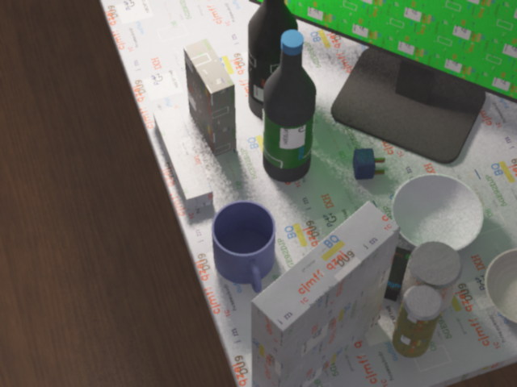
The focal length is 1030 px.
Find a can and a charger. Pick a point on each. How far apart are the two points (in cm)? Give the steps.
Can: pixel (417, 320), depth ≈ 135.1 cm
Charger: pixel (366, 164), depth ≈ 158.0 cm
Gap across the image ≈ 21.6 cm
Depth gap = 158.0 − 135.1 = 22.9 cm
Straight-line distance = √(gap across the image² + depth gap²) = √(21.6² + 22.9²) = 31.5 cm
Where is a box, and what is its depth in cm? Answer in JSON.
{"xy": [211, 97], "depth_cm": 150.2}
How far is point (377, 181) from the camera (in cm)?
161.5
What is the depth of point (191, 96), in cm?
161.7
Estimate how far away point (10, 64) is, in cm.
268.3
